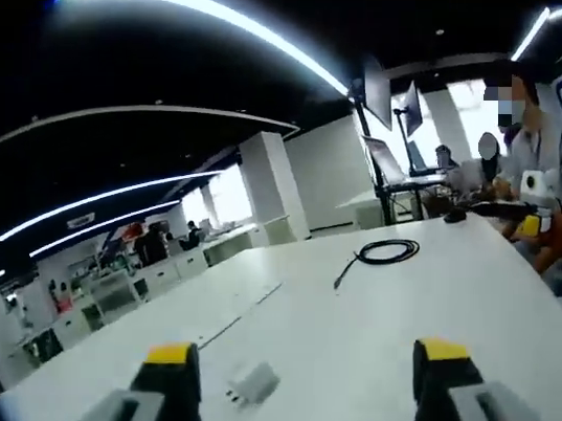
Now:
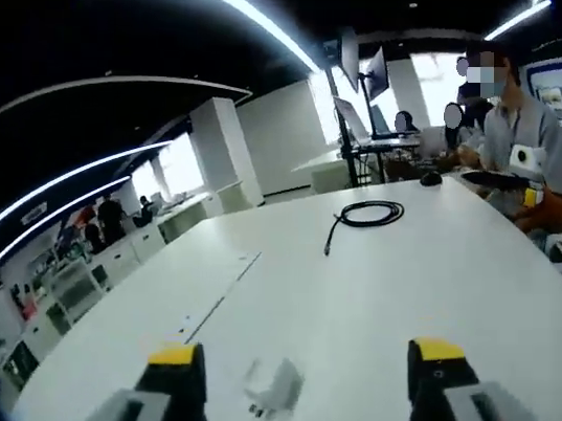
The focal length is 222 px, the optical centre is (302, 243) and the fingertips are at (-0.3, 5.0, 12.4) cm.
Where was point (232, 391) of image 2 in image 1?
[222, 387]
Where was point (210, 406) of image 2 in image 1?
[205, 406]
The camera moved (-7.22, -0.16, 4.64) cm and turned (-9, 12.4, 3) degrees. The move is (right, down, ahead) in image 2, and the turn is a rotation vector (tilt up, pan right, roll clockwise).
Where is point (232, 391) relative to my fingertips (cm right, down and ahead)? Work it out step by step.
In image 1: (222, 387)
Lens distortion: large, but it mostly cancels out here
Corrected for the turn = (222, 387) rotated by (9, -12.4, -3) degrees = (180, 358)
Shift in x = 180 − 232 = -52 px
Pixels from centre = 180 − 302 = -122 px
Depth = (focal length × move right − pixels from centre × move ahead) / shift = (222 × (-7.22) − (-122) × 4.64) / (-52) = (-1602.84 − (-566.08)) / (-52) = -1036.76 / (-52) = 19.9 cm
Right of the camera ≈ -7.8 cm
Down from the camera ≈ 16.6 cm
Offset = (right, down, depth) − fingertips = (-7.8, 16.6, 19.9) − (-0.3, 5.0, 12.4) = (-7.5, 11.6, 7.5) cm
Between the fingers? no
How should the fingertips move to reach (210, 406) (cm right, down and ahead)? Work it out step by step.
In image 1: (205, 406)
Lens distortion: too large to triangulate
Depth ≈ 17.7 cm
Right of the camera ≈ -10.1 cm
Down from the camera ≈ 17.9 cm
Offset = (right, down, depth) − fingertips = (-10.1, 17.9, 17.7) − (-0.3, 5.0, 12.4) = (-9.8, 12.9, 5.3) cm
Between the fingers? no
